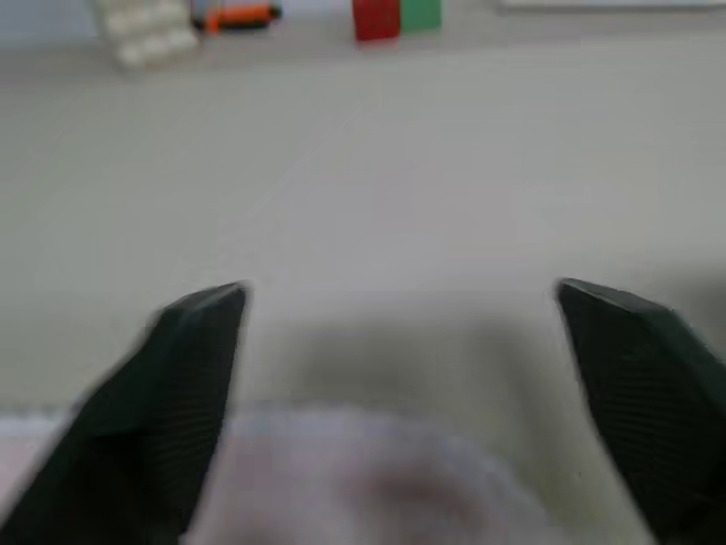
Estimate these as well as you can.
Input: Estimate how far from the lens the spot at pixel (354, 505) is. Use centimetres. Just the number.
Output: 10.8
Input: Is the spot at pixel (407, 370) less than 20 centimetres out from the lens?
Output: Yes
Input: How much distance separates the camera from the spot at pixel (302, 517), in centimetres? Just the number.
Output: 10.6
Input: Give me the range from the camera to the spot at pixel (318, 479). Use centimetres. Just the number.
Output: 11.2
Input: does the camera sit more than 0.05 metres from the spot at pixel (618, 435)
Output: Yes
